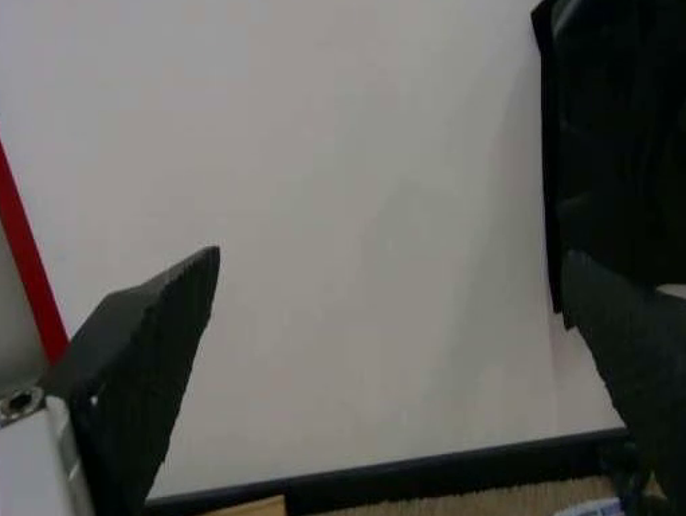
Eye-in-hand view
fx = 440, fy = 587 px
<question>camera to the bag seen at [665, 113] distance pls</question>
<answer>about 43.7 centimetres</answer>
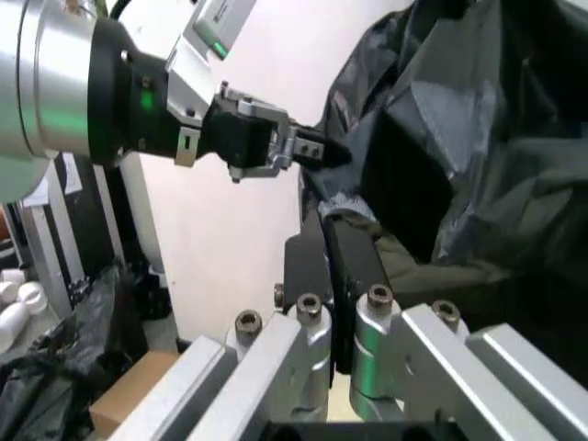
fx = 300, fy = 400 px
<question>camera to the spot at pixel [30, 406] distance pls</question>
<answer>about 67.7 centimetres</answer>
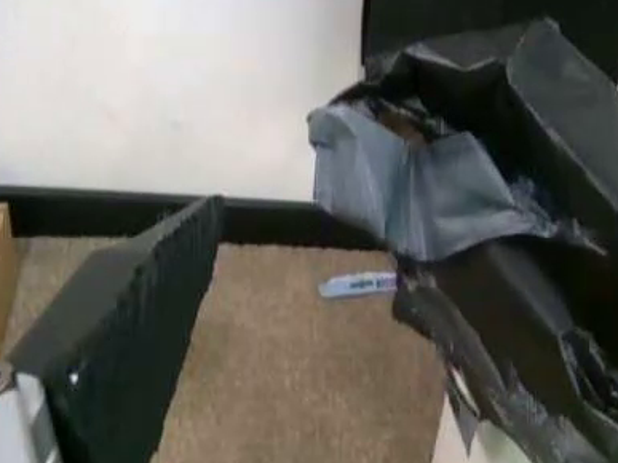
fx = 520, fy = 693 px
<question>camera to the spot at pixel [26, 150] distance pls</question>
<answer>about 60.3 centimetres</answer>
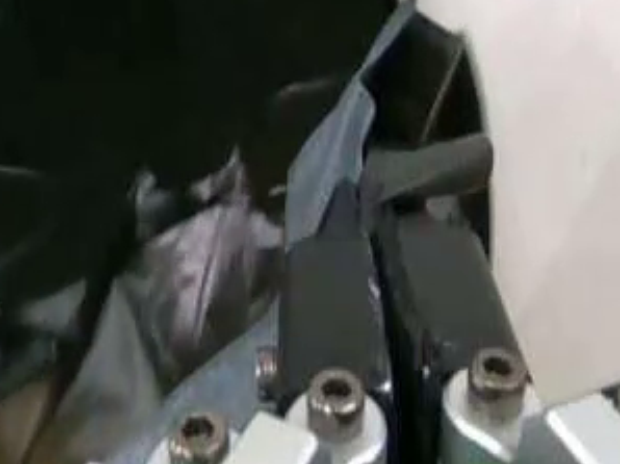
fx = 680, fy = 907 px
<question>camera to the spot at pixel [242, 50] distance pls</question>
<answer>about 39.1 centimetres</answer>
